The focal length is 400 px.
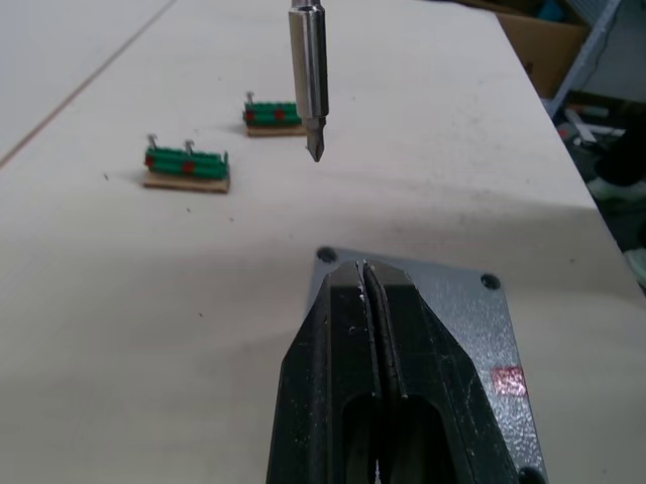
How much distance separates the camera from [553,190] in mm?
288

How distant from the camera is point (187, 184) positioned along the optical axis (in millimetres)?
236

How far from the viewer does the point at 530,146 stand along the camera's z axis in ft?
1.066

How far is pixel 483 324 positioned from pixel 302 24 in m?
0.107

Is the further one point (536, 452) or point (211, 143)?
point (211, 143)

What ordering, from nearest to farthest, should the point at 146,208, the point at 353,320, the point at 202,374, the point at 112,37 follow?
the point at 353,320
the point at 202,374
the point at 146,208
the point at 112,37

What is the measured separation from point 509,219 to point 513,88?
208mm

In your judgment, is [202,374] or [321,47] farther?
[202,374]

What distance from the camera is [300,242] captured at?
0.216 m

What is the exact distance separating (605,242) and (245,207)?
232 mm

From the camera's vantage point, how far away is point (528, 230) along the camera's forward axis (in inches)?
9.96

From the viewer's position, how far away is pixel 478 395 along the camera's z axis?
61 mm

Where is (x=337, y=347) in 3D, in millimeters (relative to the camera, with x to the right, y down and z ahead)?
(2, 18, 65)

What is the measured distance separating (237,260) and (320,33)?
130 millimetres

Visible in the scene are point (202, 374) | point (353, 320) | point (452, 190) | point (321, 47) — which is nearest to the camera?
point (353, 320)

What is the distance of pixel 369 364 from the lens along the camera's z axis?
63mm

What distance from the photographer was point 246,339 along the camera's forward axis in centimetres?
17.5

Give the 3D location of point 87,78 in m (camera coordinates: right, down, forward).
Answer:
(-0.181, -0.123, 0.303)

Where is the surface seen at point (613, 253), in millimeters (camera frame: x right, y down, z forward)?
(185, 10, 251)

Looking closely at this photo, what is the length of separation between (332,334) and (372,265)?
0.023m

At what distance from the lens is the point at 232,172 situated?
0.823 ft

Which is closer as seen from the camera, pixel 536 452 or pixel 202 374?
pixel 536 452

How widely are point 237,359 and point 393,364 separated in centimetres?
11.9
